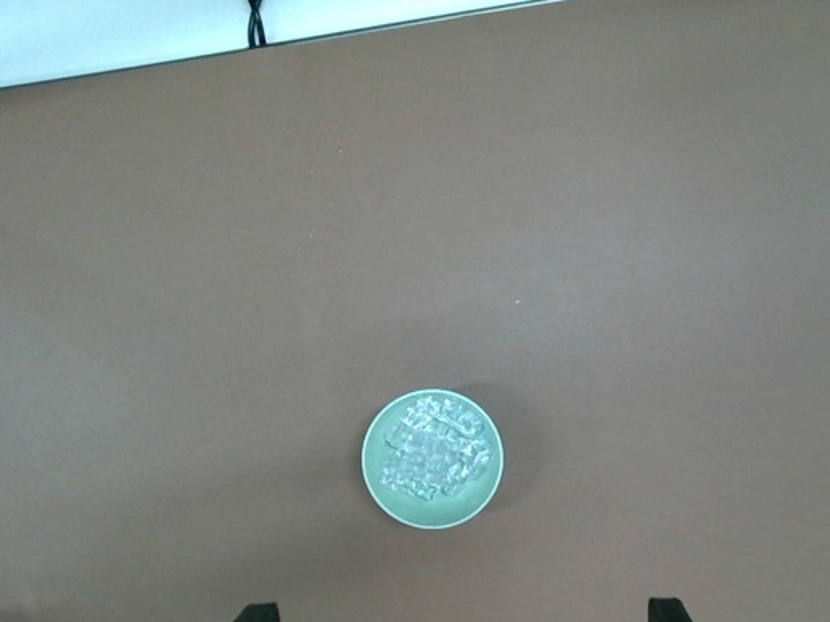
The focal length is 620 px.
Operator: Before I do anything, I need to know how wide the ice seen at (x=433, y=458) is. Use a full sentence.
Robot: The true width of the ice seen at (x=433, y=458) is 10.9 centimetres.
Operator: 30 centimetres wide hole, the pale green bowl seen at (x=380, y=479) pass or not
Robot: yep
Operator: How far apart are the ice seen at (x=433, y=458) and the pale green bowl seen at (x=380, y=479) in real space, point to point? Use a full sentence.
Robot: The distance separating the ice seen at (x=433, y=458) and the pale green bowl seen at (x=380, y=479) is roughly 5.6 centimetres.
Operator: The pale green bowl seen at (x=380, y=479) is how far from the camera? Use a full sentence.
Robot: The distance from the camera to the pale green bowl seen at (x=380, y=479) comes out to 61.2 centimetres.
